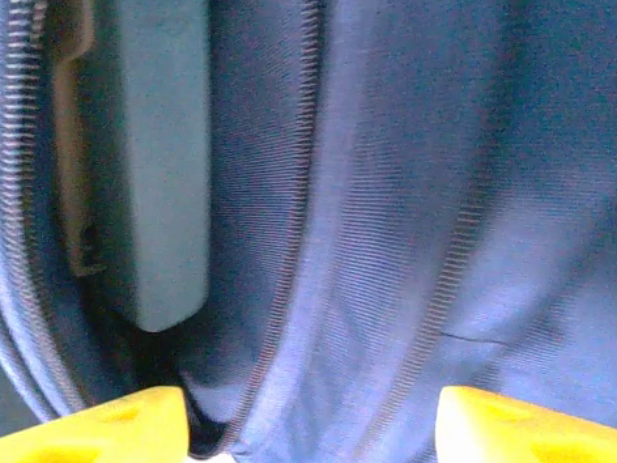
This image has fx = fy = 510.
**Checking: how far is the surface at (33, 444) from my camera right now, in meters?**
0.070

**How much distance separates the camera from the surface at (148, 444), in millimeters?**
74

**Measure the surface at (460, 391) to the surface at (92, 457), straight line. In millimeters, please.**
57

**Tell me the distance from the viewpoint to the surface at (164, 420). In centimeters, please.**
8.1

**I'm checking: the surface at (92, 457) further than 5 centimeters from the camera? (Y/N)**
Y.

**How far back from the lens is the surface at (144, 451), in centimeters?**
7.2

